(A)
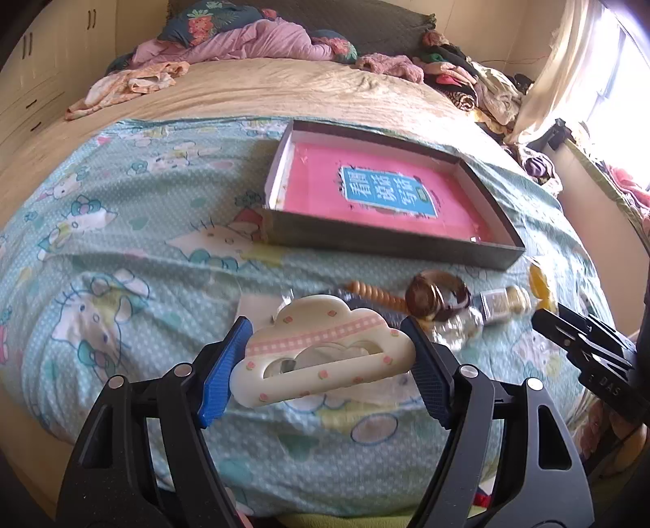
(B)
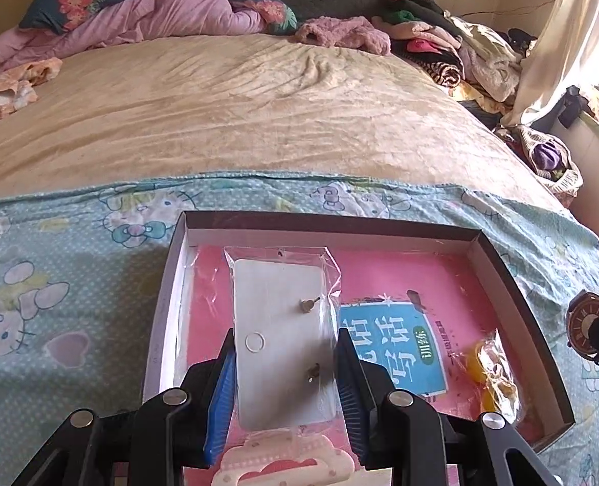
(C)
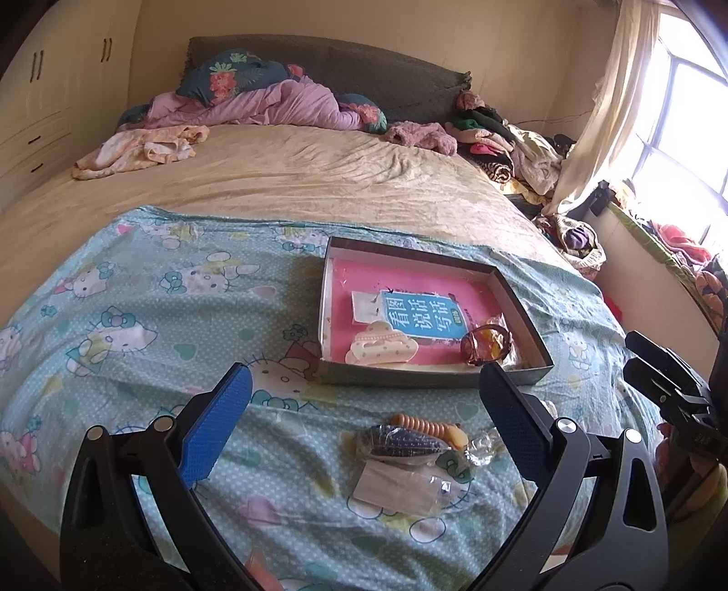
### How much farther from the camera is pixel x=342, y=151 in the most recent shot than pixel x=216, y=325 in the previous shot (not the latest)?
76.3 centimeters

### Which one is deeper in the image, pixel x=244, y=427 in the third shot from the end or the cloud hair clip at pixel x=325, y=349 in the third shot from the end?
Pixel x=244, y=427 in the third shot from the end

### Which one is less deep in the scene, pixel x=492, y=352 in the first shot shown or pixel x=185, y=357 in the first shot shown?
Pixel x=185, y=357 in the first shot shown

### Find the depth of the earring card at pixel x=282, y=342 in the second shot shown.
Approximately 10.7 centimeters

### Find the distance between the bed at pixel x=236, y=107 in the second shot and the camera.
Approximately 49.0 centimeters

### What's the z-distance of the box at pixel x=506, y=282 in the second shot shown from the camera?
Approximately 26.3 centimeters

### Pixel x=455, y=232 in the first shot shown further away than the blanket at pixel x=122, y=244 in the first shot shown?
Yes

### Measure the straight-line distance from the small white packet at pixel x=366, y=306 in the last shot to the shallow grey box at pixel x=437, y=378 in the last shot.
Approximately 13.0 centimeters

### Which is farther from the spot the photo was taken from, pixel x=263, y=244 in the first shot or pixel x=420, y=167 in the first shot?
Pixel x=420, y=167 in the first shot

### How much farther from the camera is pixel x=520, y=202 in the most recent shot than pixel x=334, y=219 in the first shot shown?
140.6 centimeters

